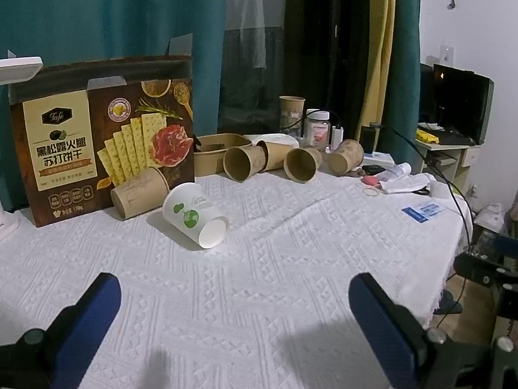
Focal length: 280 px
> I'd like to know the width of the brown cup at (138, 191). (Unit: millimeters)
61
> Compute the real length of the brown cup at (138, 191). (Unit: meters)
0.098
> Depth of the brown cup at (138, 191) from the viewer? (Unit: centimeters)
44.0
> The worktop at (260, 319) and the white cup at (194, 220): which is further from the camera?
white cup
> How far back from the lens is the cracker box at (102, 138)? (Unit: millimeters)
433
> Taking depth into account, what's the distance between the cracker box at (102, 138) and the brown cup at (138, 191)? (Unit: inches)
4.4
